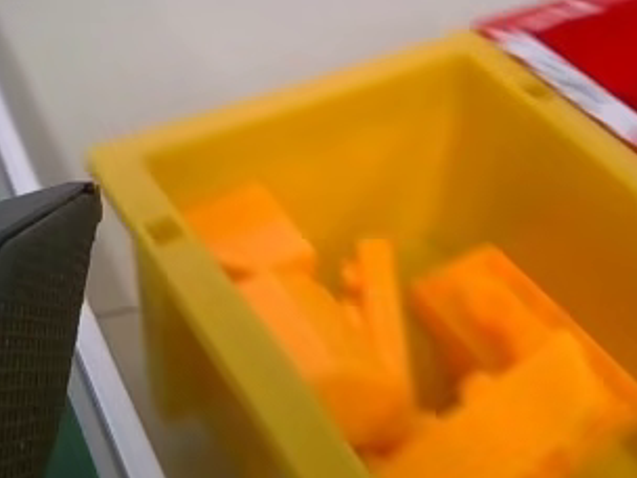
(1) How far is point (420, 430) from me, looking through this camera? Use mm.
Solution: Roughly 193 mm from the viewpoint.
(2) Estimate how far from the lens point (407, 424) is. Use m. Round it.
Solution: It's roughly 0.20 m from the lens.
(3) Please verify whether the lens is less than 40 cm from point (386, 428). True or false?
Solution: true
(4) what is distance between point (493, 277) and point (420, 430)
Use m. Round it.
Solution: approx 0.06 m
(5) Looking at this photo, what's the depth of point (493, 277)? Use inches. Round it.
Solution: That's 10 in.
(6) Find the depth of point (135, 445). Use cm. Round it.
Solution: It's about 15 cm away.
